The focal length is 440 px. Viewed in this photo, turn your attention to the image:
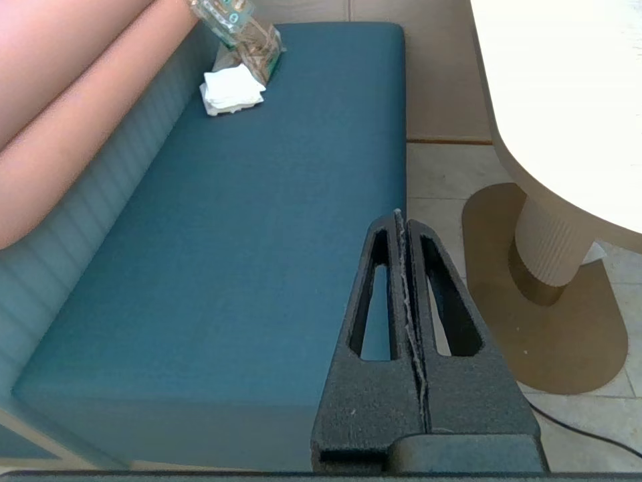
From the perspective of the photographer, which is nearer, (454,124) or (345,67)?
(345,67)

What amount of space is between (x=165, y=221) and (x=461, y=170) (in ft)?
3.59

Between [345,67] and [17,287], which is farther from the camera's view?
[345,67]

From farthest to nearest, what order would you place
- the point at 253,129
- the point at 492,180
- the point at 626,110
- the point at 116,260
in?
the point at 492,180, the point at 253,129, the point at 116,260, the point at 626,110

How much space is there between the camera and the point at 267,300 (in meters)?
0.67

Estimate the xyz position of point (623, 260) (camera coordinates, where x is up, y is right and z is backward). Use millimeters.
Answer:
(-56, 863, -1164)

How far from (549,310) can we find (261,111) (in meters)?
0.88

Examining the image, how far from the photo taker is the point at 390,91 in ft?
3.49

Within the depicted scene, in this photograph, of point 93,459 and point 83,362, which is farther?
point 93,459

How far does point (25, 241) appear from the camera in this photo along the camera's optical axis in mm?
647

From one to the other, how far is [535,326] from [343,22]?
105.3 centimetres

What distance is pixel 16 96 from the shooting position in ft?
1.93

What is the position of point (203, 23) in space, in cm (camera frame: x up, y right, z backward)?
(55.3, -29.5, -114.1)

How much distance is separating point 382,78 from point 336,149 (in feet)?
1.04

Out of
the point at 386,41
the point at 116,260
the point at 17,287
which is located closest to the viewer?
the point at 17,287

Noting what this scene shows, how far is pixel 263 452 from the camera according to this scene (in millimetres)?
705

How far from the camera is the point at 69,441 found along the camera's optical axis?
75.8 centimetres

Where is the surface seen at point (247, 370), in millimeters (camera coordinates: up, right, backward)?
(-175, -97, -598)

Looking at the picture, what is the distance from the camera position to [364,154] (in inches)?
35.12

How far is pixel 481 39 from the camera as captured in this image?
0.56 meters

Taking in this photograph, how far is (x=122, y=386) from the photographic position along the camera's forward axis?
2.007 feet

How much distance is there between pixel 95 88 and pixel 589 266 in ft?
4.02

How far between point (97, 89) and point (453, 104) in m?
1.23
